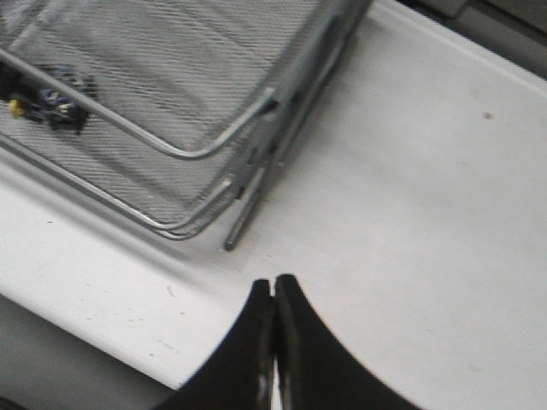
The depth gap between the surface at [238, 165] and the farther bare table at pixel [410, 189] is 0.163 m.
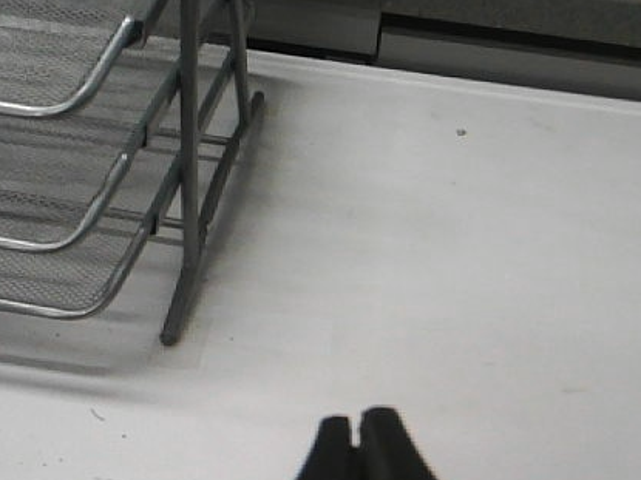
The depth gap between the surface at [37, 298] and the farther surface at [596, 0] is 0.216 m.
